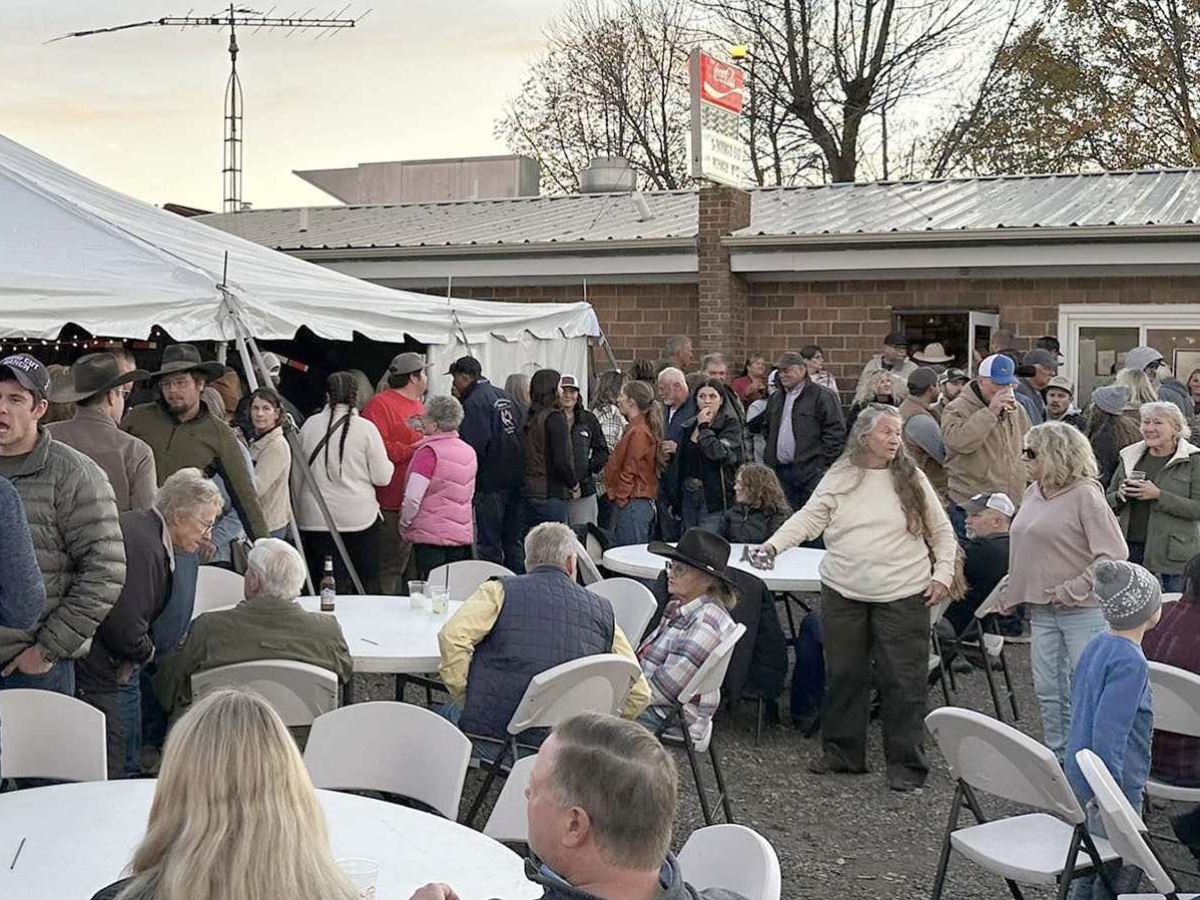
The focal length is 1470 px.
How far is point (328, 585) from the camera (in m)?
6.129
